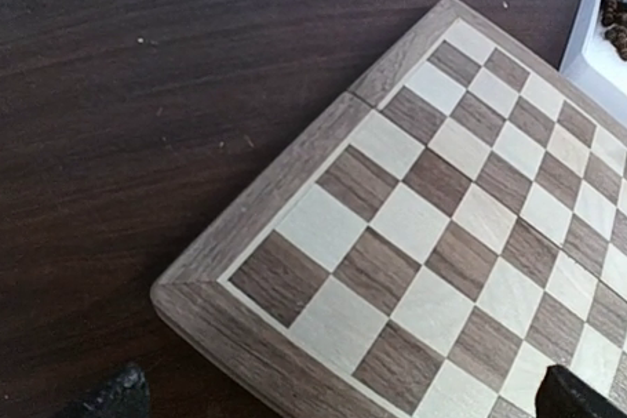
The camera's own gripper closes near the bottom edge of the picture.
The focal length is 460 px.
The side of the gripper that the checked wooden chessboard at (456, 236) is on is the right.
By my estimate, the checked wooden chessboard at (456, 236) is 214 mm from the camera.
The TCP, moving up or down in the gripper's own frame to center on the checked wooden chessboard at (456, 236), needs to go 35 mm down.
